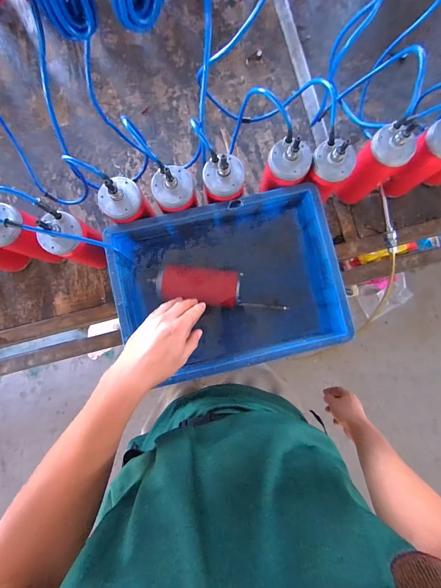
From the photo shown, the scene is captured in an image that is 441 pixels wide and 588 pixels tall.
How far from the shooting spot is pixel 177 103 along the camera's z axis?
0.632 m

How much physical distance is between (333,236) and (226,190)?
12.25 inches

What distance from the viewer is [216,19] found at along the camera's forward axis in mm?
643

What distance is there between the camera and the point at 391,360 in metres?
1.323

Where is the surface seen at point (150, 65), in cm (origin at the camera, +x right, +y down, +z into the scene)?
(-16.9, -55.1, 62.9)

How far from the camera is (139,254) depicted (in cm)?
53.1

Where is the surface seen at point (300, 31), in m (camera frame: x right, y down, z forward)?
(0.195, -0.639, 0.635)

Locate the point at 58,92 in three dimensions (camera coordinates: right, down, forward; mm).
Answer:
(-381, -474, 612)

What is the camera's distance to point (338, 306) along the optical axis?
0.467 m

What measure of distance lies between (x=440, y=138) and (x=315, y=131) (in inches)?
9.85

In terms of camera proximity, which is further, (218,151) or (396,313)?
(396,313)

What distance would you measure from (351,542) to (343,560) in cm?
1.6

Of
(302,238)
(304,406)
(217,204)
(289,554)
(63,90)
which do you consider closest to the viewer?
(289,554)

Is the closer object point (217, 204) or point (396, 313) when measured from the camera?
point (217, 204)

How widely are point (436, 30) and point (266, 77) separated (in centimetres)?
43.9

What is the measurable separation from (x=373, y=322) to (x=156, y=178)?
1.309 meters

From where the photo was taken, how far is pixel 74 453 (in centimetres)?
29.3

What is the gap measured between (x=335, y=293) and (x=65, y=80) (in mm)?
777

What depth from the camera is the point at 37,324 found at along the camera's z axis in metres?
0.593

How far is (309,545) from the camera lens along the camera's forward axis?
192 mm

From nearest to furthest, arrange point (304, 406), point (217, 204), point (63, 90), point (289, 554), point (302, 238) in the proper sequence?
point (289, 554) < point (217, 204) < point (302, 238) < point (63, 90) < point (304, 406)

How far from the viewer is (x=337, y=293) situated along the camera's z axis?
46.4 centimetres

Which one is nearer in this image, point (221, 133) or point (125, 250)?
point (125, 250)
